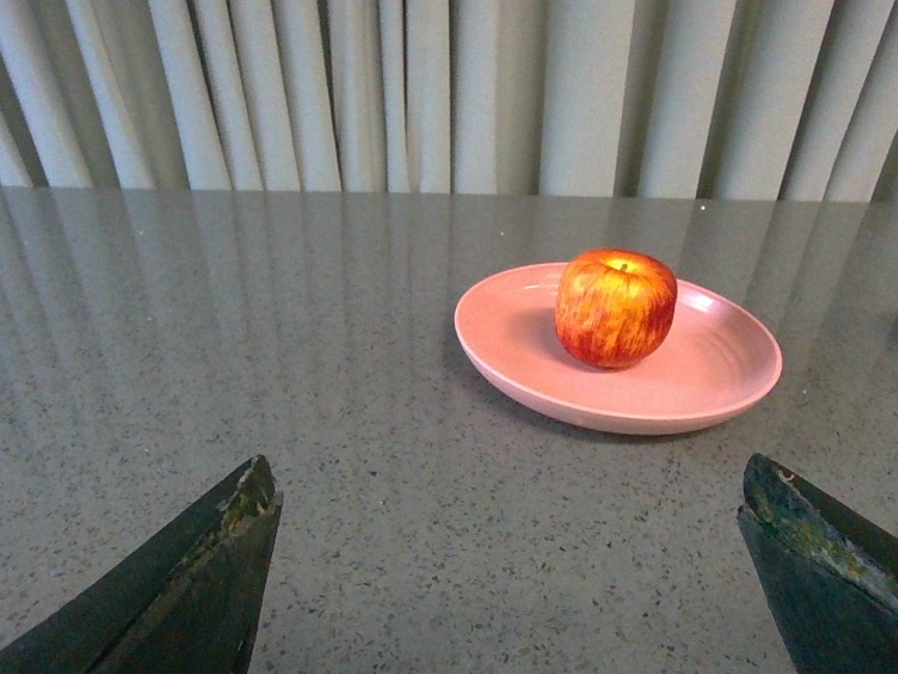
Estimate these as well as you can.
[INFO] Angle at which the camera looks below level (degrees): 28°
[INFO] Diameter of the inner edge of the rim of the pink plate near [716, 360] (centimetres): 18 centimeters
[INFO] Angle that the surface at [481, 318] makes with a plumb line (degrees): 45°
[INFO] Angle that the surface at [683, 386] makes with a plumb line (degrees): 88°
